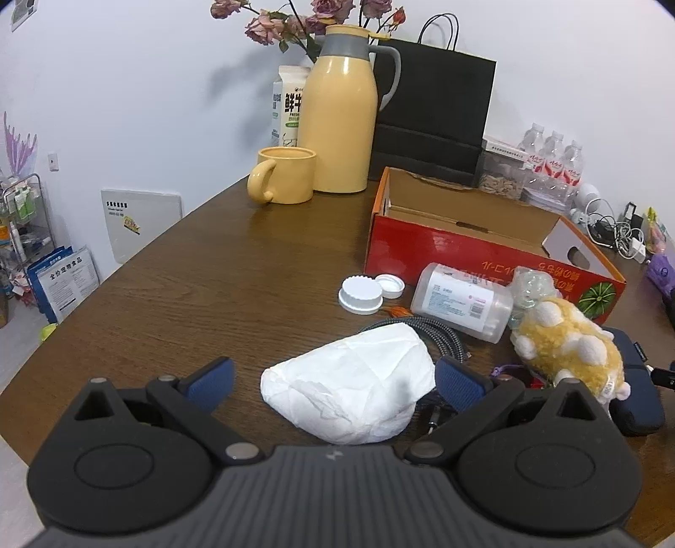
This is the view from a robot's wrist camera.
Prompt: Which has the larger depth value, the spot at pixel column 552, row 251 or the spot at pixel column 178, row 368? Answer in a sentence.
Response: The spot at pixel column 552, row 251 is further.

Prompt: The spot at pixel column 317, row 61 nearer to the lens than the spot at pixel column 156, row 140?
Response: Yes

Prompt: Can you tell how far the spot at pixel column 597, row 335 is from the camera? (Unit: meters) Tell me briefly.
Response: Depth: 0.157 metres.

Prompt: Tell me the distance from the viewpoint to the spot at pixel column 419, row 92. (Unit: meters) Answer in a sentence.
Response: I'd say 0.552 metres.

